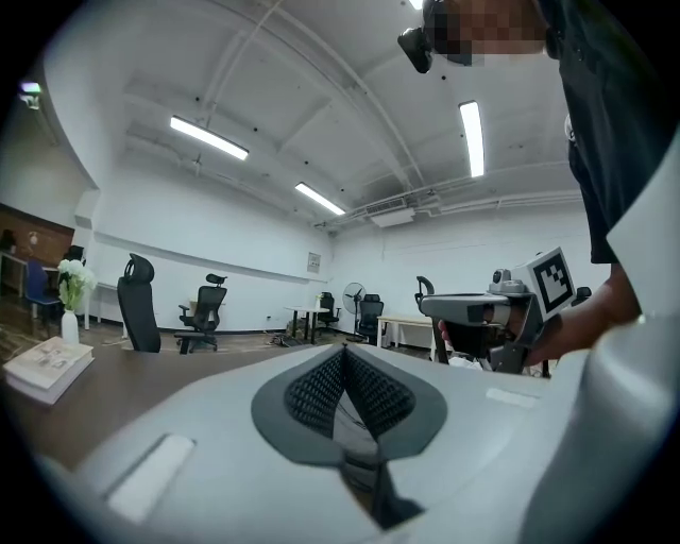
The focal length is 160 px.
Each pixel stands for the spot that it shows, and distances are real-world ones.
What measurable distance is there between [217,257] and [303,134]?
8.859ft

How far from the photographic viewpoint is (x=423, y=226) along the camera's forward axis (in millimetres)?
3428

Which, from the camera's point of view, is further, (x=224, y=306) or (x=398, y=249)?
(x=398, y=249)

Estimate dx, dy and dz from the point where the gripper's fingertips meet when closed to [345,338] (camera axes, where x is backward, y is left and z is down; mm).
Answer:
(-3595, -50, 1683)

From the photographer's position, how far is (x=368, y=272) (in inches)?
162.35

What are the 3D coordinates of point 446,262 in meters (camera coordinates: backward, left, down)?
(-2.968, -2.125, -0.088)

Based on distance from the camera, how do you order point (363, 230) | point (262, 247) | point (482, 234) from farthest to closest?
point (363, 230) > point (262, 247) > point (482, 234)

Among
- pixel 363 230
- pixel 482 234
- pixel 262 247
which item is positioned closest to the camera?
pixel 482 234

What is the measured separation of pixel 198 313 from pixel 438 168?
15.794ft

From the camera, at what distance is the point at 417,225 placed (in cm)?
353.0

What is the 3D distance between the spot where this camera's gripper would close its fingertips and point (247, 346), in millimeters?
3113

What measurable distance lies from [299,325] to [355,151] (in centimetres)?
384.5

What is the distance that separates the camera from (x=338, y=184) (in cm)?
336.6

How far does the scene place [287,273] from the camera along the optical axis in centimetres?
390.5

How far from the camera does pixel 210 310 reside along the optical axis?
196.6cm

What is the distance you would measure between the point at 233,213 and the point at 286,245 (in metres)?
1.465

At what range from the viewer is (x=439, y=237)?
3153 millimetres

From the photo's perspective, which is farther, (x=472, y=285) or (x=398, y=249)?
(x=398, y=249)

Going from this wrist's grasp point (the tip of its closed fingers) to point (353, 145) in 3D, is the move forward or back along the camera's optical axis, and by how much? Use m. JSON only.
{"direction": "forward", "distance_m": 2.222}

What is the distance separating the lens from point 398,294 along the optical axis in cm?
348.1

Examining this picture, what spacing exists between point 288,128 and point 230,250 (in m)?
2.472

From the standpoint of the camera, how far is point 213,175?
236.5cm

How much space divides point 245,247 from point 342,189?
8.305ft

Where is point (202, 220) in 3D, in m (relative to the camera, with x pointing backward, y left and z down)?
(-2.369, 2.641, -0.878)

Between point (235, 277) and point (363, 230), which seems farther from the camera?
point (363, 230)

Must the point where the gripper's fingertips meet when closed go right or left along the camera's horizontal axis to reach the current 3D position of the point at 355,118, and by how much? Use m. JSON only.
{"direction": "right", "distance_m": 0.151}

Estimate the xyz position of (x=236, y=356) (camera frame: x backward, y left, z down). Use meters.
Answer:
(-0.575, 0.471, 0.394)
